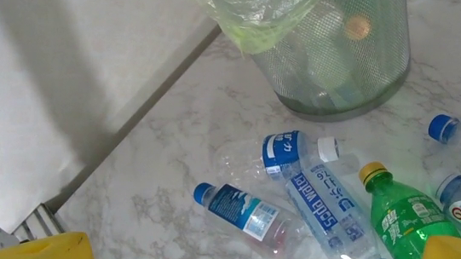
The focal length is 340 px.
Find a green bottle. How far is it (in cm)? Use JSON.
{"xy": [409, 227], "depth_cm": 29.0}
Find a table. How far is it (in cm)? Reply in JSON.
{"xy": [154, 206], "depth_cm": 53.7}
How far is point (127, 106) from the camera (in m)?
0.778
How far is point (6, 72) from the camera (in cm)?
59.3
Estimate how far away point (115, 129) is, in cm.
77.1
